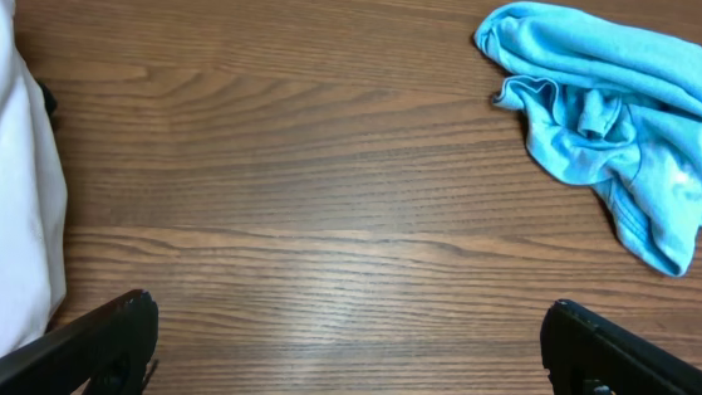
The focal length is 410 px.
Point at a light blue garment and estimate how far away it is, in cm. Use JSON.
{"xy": [637, 110], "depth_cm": 33.6}
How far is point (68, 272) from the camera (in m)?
0.245
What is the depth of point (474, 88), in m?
0.355
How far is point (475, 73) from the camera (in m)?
0.361
